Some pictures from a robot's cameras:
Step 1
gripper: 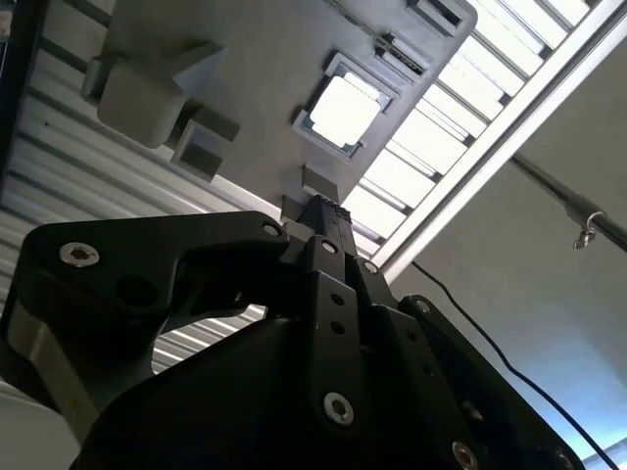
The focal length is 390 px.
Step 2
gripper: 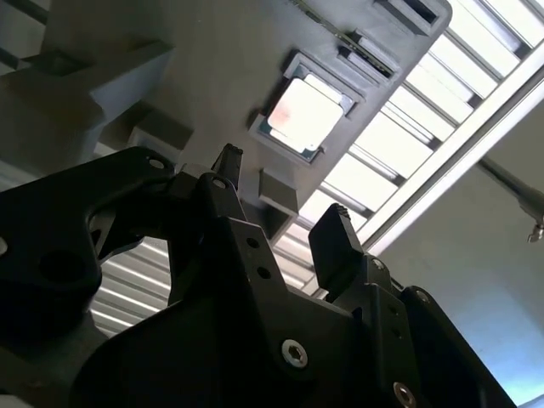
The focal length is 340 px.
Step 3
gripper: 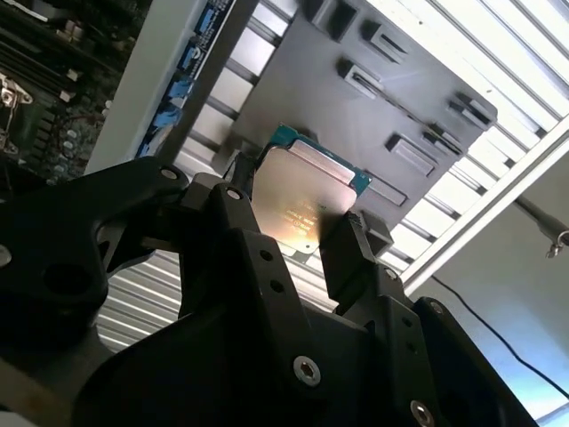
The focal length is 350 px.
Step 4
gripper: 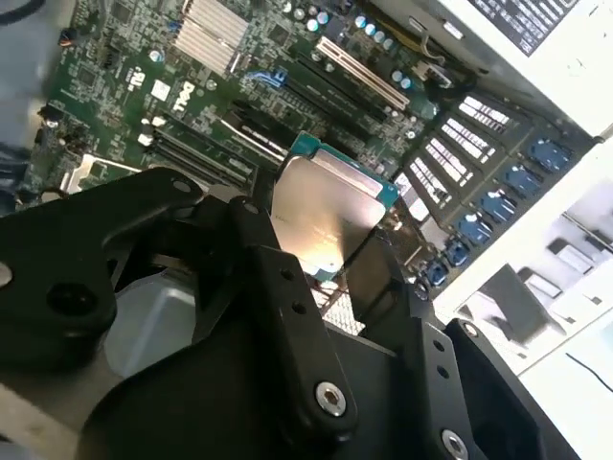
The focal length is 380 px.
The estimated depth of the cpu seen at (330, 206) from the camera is 144 mm.
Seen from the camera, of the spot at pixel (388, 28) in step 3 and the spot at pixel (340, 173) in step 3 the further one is the spot at pixel (388, 28) in step 3.
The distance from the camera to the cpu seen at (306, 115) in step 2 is 230 mm.
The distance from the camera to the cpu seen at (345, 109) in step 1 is 286 mm.
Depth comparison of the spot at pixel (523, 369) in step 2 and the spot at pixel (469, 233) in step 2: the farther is the spot at pixel (523, 369) in step 2.
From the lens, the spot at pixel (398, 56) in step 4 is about 300 mm away.
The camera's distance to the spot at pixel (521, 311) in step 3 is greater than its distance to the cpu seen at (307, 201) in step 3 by 1575 mm.
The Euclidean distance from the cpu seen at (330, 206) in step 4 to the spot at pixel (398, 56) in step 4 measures 213 mm.
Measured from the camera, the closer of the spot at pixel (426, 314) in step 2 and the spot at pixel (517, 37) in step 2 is the spot at pixel (426, 314) in step 2.
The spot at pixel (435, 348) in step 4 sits 89 mm from the camera.
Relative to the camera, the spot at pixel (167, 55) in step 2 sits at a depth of 217 mm.
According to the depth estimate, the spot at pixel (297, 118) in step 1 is 294 mm from the camera.
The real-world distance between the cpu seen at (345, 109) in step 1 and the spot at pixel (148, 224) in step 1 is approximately 226 mm.
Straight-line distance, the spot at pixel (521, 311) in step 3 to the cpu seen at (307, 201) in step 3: 2018 mm.
